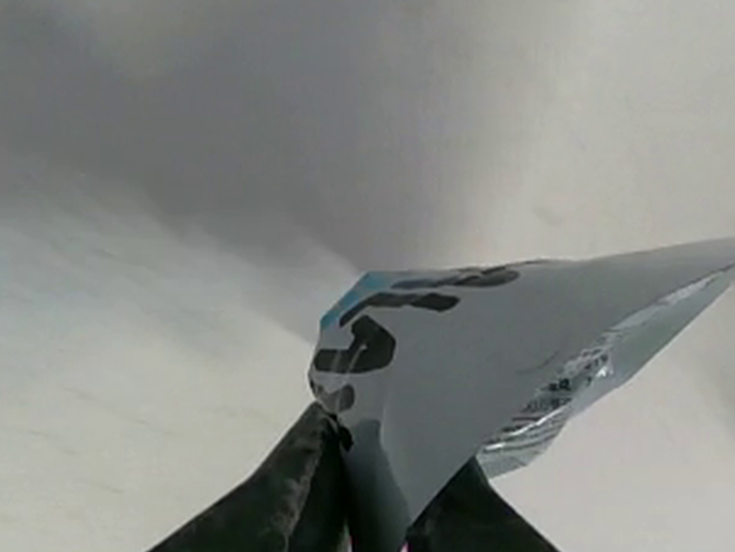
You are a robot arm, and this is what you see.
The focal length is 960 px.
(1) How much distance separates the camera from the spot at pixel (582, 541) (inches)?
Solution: About 12.4in
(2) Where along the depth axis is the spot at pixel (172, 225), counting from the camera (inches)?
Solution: About 5.9in
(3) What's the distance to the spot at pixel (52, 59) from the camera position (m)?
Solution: About 0.125m
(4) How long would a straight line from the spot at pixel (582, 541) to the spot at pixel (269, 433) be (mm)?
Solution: About 162mm
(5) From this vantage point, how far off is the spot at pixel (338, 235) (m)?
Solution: About 0.170m
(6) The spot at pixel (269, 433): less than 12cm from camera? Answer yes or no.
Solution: No
